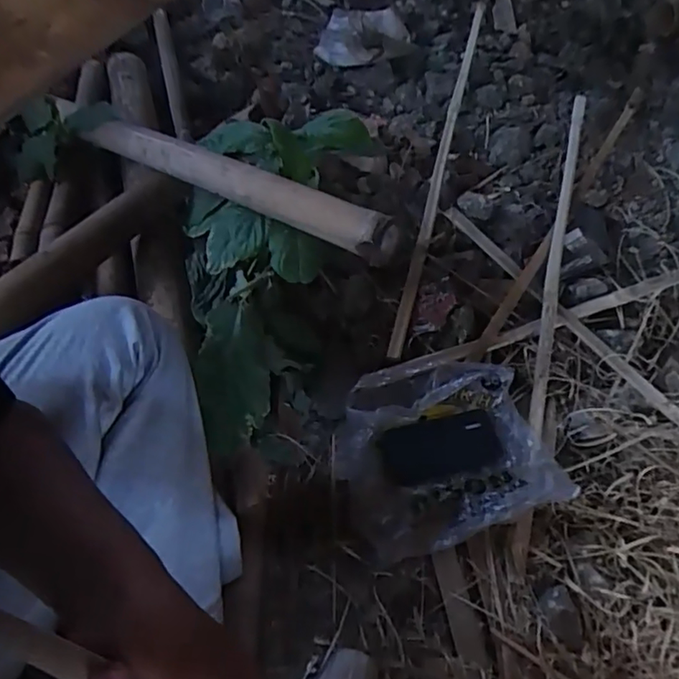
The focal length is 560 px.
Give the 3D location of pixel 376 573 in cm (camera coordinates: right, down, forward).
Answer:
(4.7, 29.5, 70.6)

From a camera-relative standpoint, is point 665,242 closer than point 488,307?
No

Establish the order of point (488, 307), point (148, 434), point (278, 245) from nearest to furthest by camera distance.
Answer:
point (148, 434), point (278, 245), point (488, 307)

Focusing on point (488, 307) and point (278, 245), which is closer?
point (278, 245)

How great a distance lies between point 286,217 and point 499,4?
121.1 cm

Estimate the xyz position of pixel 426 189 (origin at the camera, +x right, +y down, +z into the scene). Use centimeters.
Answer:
(17.2, -29.7, 110.4)

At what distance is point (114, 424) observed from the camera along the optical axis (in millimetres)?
522

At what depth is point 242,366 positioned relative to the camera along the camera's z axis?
26.80 inches

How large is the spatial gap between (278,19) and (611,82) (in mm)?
817

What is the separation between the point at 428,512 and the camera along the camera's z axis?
730mm

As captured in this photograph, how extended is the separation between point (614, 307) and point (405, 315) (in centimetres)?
36.9

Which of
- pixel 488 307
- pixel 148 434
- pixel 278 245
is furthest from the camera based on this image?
pixel 488 307

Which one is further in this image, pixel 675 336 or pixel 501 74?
pixel 501 74

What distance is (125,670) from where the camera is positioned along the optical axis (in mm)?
275

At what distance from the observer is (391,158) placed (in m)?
1.105

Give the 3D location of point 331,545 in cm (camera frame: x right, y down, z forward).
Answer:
(-1.1, 26.3, 71.4)

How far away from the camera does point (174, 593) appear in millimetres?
312

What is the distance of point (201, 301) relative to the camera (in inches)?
29.37

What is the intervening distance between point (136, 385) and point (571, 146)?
3.221 feet

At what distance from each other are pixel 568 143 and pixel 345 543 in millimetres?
891

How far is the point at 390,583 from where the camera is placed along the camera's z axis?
702 mm

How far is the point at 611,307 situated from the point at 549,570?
47.6cm

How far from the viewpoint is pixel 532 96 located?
125.9 cm
